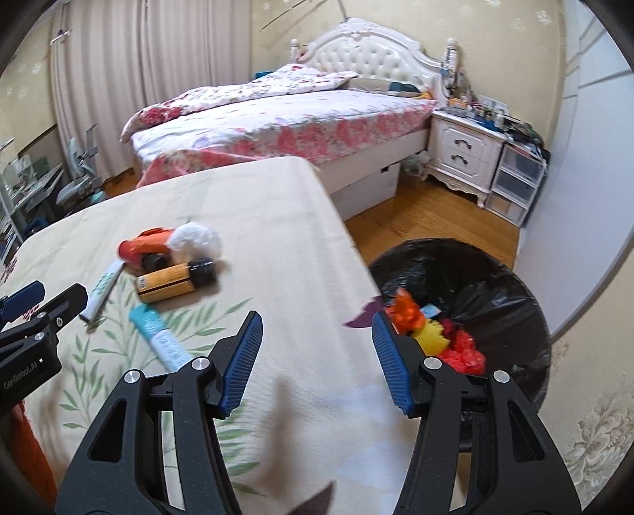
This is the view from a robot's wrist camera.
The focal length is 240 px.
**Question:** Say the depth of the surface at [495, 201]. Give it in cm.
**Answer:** 135.9 cm

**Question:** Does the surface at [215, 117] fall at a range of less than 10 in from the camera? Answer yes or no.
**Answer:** no

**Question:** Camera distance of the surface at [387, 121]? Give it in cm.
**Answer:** 104.7 cm

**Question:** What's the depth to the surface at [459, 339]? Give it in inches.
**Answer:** 10.5 in

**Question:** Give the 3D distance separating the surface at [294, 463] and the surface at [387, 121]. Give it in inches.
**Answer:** 50.3 in

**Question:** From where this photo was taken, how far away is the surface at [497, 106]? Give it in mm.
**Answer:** 1222 mm

